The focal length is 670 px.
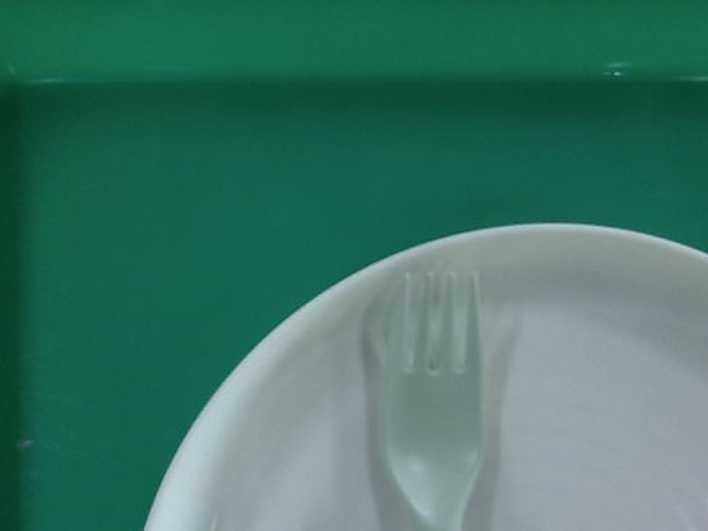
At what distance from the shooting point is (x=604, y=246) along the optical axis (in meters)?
0.150

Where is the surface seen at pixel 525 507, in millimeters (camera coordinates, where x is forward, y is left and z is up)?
(157, -41, -58)

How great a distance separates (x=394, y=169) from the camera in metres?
0.170

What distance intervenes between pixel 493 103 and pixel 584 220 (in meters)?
0.037

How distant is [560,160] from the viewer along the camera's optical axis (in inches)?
6.63

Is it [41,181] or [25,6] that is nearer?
[25,6]

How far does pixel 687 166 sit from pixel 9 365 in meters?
0.176

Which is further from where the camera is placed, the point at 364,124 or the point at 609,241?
the point at 364,124

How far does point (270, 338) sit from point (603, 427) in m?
0.082

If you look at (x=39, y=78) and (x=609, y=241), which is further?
(x=39, y=78)

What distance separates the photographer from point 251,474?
0.158 meters

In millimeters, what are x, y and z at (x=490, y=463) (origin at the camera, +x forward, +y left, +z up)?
(158, -33, -47)

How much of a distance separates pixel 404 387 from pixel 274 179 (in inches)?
2.40

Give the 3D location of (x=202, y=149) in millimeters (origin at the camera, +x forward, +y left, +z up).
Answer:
(171, 38, 29)

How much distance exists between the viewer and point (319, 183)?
17.0cm

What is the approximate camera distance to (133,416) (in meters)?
0.168

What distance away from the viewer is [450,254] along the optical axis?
5.94 inches

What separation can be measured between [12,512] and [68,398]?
3.0 cm

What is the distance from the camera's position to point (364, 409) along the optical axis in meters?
0.160

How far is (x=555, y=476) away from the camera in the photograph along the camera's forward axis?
158 mm

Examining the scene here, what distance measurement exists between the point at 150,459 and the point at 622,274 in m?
0.122
